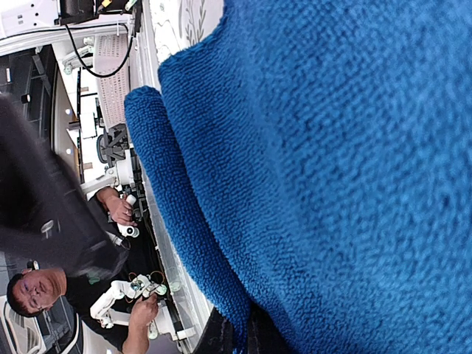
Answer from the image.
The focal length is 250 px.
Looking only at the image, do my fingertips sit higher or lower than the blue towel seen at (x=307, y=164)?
Lower
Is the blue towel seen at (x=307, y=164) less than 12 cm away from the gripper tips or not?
Yes
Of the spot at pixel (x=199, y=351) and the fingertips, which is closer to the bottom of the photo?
The spot at pixel (x=199, y=351)
